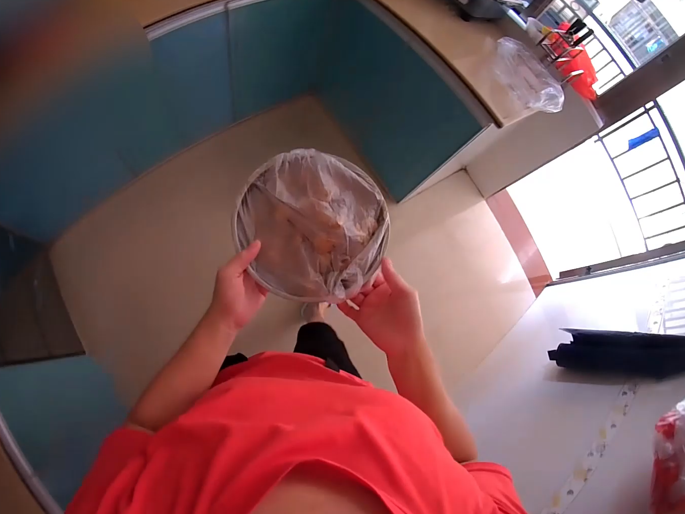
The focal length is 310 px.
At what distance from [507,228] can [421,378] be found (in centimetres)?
367.0

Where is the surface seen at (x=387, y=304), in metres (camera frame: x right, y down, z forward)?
(0.060, 0.063, 0.407)

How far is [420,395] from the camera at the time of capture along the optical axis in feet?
1.17

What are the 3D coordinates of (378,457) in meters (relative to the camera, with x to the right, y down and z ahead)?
(0.030, 0.148, 0.194)

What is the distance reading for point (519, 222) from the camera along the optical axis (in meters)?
3.18

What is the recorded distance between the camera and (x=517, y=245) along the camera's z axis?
12.172 ft

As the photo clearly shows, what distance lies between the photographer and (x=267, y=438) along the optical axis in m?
0.19

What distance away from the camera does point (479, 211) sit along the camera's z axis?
5.457ft

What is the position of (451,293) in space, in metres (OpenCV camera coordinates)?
(0.652, 0.206, 1.748)

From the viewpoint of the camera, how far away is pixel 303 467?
0.16 meters

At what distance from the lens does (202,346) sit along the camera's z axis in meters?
0.35

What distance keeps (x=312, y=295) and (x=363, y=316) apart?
0.281 feet

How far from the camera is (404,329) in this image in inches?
15.07

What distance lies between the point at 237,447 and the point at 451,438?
0.29m

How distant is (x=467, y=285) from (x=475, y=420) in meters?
0.84

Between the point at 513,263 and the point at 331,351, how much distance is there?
1.26 m

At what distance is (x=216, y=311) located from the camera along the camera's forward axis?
353mm
